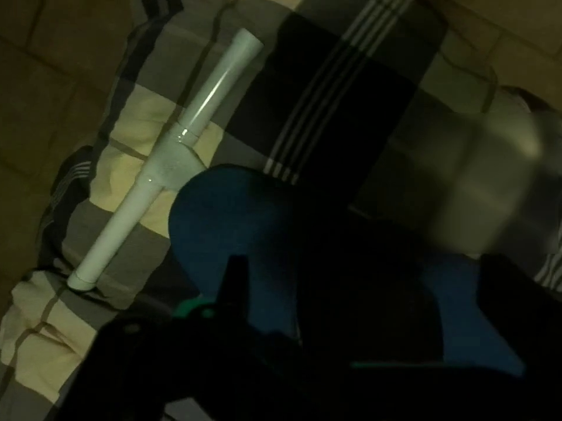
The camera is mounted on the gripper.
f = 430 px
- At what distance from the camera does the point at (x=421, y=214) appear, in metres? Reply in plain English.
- 0.437 m, roughly.
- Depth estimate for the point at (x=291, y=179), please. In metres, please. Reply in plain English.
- It's roughly 0.447 m from the lens.
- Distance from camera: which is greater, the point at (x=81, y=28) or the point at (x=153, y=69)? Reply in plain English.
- The farther one is the point at (x=81, y=28).
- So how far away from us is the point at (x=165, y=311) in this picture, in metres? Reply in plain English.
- The camera is 0.470 m from the point at (x=165, y=311).
